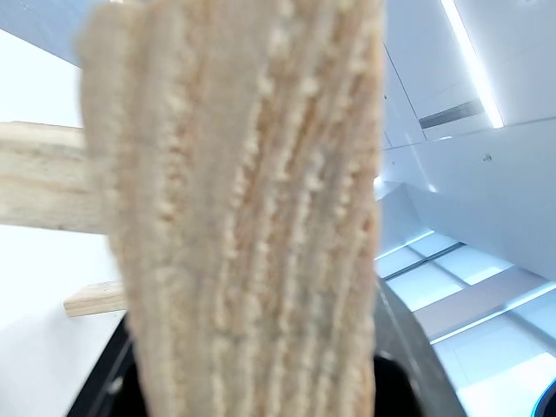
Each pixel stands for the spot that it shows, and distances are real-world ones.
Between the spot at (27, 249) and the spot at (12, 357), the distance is 4.2 in.
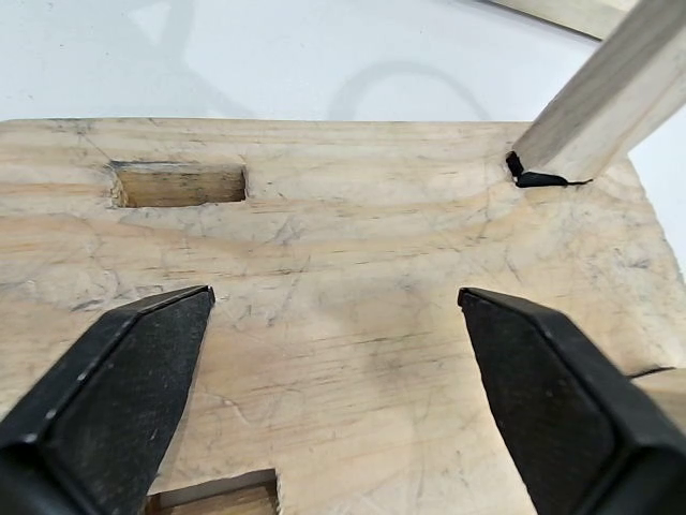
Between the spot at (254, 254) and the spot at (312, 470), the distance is 2.7 in.
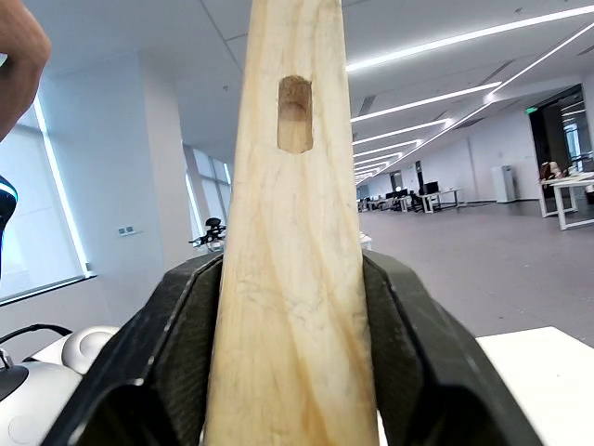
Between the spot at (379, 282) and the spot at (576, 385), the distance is 25.9 in.
